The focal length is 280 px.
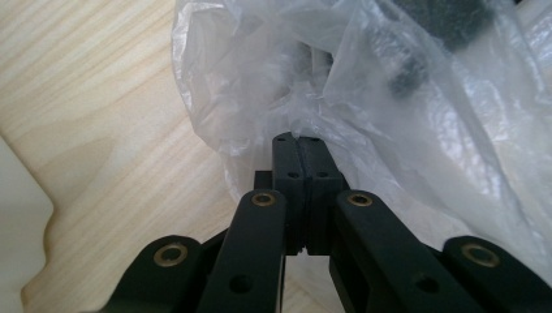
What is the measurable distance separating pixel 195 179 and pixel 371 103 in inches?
2.98

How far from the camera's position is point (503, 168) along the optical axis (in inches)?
3.85

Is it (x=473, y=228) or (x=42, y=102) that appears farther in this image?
(x=42, y=102)

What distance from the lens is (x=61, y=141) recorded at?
121 millimetres

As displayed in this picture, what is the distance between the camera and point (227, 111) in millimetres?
106

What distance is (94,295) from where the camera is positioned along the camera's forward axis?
11.1cm

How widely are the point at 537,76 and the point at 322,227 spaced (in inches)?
3.77

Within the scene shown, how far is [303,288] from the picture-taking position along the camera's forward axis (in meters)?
0.109

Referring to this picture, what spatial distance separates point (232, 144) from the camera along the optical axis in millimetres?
103

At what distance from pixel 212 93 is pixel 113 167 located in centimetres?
5.4

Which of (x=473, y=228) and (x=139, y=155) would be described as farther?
(x=139, y=155)

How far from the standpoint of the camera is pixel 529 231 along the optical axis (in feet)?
0.307

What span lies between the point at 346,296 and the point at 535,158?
0.084m

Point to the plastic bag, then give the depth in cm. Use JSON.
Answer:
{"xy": [391, 98], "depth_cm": 10.4}

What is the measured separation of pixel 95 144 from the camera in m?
0.121

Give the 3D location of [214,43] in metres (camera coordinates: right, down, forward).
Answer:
(-0.024, -0.044, 0.111)

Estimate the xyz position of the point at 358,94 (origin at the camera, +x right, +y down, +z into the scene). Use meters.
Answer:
(0.031, -0.023, 0.106)

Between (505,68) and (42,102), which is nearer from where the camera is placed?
(505,68)
